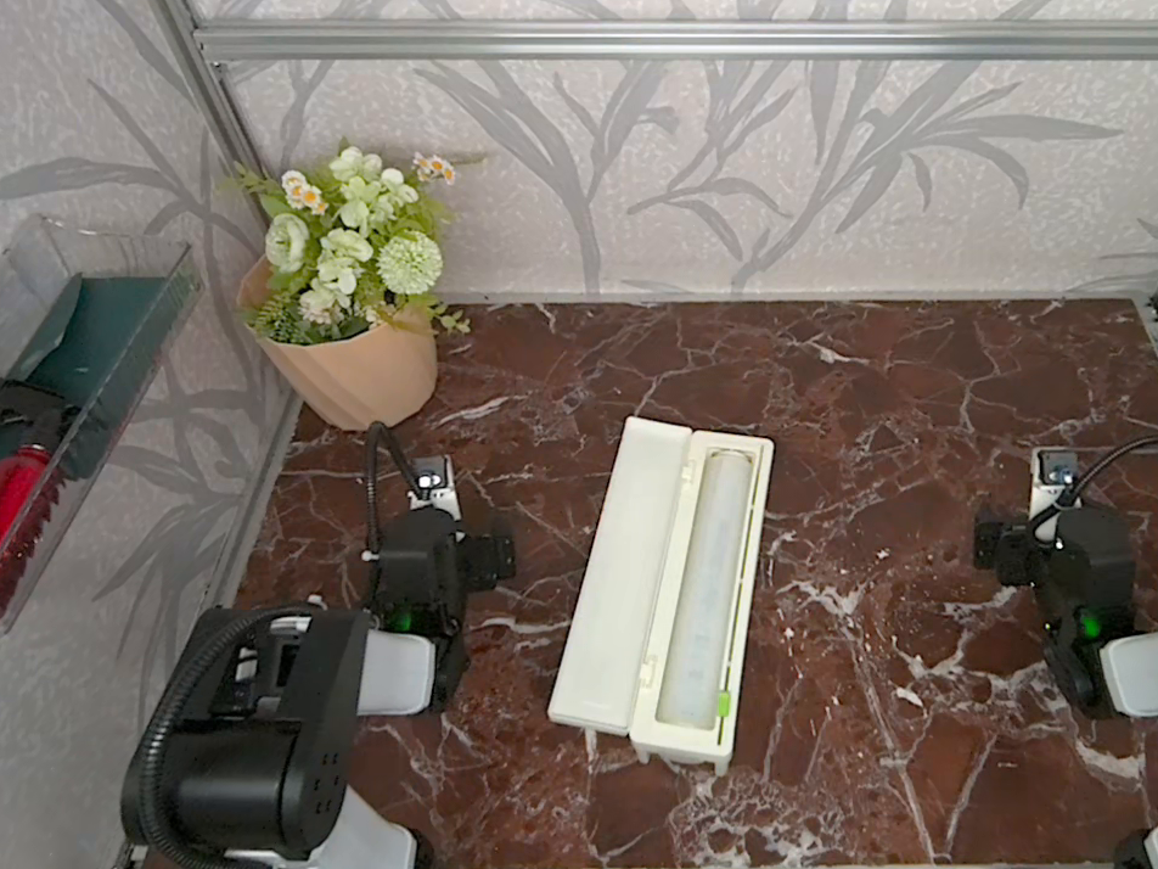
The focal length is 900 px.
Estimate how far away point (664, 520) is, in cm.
92.6
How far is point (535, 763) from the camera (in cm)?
84.6
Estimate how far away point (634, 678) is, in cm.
81.8
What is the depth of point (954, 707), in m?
0.88
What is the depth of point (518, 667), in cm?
90.7
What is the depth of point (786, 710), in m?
0.88
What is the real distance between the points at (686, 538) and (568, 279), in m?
0.48
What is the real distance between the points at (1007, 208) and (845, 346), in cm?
27.6
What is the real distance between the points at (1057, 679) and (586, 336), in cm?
71.5
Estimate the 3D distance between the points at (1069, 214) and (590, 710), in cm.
86.9
